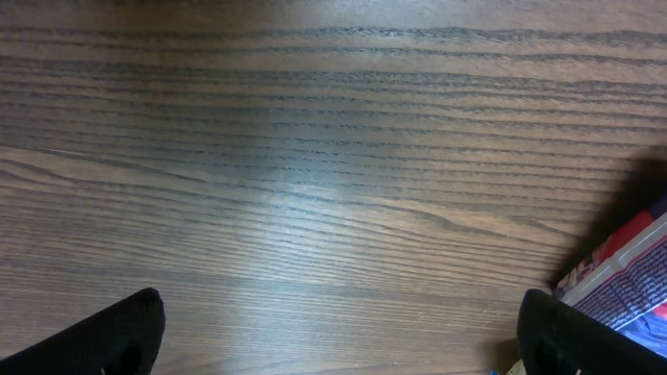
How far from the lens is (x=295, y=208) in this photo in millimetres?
179

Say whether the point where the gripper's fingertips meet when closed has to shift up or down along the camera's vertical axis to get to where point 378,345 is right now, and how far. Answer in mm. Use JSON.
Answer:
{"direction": "down", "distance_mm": 88}

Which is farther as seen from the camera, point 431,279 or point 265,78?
point 431,279

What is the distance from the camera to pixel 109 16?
12.2 cm

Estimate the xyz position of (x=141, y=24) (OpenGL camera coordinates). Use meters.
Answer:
(-0.072, 0.061, -0.124)

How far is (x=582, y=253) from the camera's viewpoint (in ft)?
0.71

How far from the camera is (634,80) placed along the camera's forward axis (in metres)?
0.15

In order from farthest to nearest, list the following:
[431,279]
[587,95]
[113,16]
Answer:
[431,279], [587,95], [113,16]

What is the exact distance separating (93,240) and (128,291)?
0.04 m

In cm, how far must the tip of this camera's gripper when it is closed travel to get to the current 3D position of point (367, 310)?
15.0

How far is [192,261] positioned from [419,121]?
14.7 cm

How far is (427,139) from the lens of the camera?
16.1cm

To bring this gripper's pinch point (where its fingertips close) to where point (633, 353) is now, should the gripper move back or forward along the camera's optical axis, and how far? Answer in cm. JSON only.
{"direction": "back", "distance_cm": 3.4}

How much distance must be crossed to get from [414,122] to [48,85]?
0.500ft

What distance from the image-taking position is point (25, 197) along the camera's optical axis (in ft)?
0.53

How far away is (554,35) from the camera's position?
0.14 meters

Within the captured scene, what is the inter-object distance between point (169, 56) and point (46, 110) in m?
0.06

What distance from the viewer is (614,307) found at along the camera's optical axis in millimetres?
195

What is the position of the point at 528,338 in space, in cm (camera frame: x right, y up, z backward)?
(4.8, -3.7, -8.3)

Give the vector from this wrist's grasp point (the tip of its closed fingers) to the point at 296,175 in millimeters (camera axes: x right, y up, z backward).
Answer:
(-18, 40, -72)

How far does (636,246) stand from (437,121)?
137 mm

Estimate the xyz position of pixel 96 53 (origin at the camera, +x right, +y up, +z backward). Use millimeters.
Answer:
(-91, 52, -128)

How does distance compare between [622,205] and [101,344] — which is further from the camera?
[622,205]

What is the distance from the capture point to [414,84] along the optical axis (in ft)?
0.48

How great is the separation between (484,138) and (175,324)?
0.22 metres

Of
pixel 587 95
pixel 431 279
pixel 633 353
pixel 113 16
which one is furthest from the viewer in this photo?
pixel 431 279
